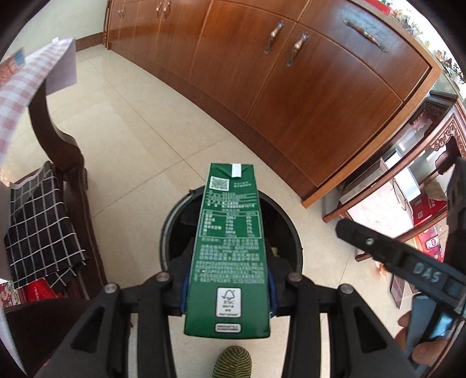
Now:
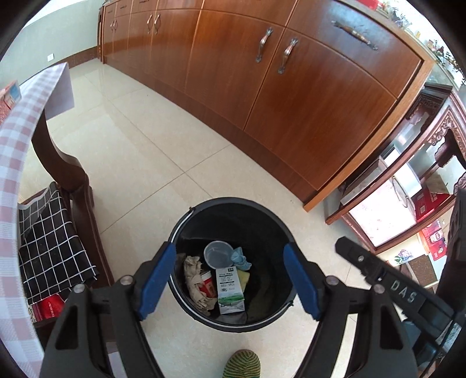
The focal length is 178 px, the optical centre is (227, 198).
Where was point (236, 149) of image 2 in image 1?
[237, 140]
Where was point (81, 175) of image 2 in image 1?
[76, 155]
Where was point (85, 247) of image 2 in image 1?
[75, 230]
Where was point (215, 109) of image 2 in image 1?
[219, 99]
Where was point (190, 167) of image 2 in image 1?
[190, 155]
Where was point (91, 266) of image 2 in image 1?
[80, 250]
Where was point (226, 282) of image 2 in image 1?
hidden
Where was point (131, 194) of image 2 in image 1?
[128, 178]
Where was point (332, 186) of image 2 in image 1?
[332, 184]
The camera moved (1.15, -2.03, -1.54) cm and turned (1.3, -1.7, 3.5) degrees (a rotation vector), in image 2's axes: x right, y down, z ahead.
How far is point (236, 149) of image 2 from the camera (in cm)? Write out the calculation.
Same point in image 1: (237, 140)
Lens distortion: small
Corrected for the turn = (237, 140) rotated by (-1.3, 1.7, -3.5) degrees = (239, 144)
Parallax in y = 144 - 149 = -5 px, too small to triangulate
Estimated depth ~ 79.1 cm
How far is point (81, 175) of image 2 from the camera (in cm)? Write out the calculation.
Same point in image 1: (76, 155)
Lens distortion: too large to triangulate
Estimated depth ~ 39.4 cm
